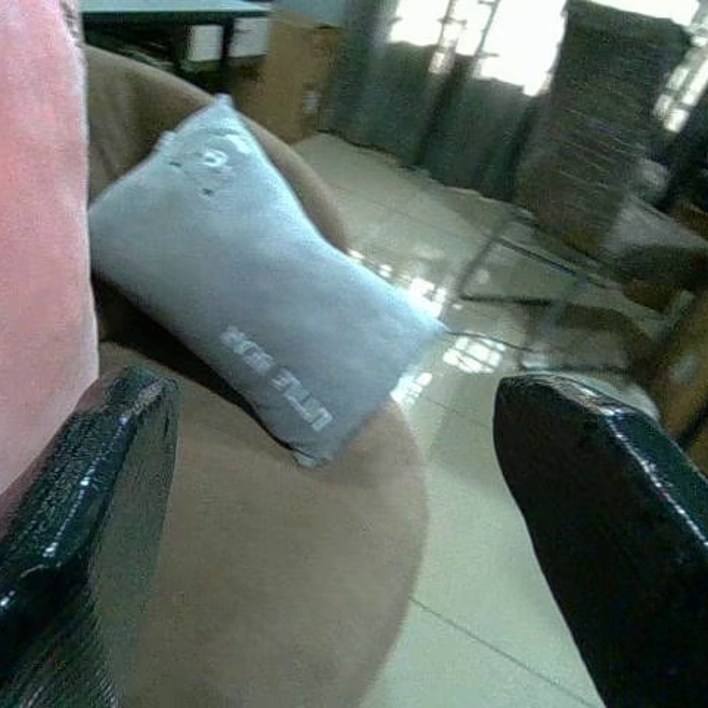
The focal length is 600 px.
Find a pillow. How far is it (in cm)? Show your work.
Position in the image: (204, 235)
Edge pixels: (143, 164), (375, 409)
Apparent size = √((375 − 143)² + (409 − 164)²) = 337 px
Physical size ≈ 36.9 cm
Distance from the camera = focal length × physical size / apparent size = 600 × 36.9 / 337 = 65.7 cm
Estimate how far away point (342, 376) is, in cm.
62.8
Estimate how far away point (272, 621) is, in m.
0.491
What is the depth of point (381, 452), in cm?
67.8
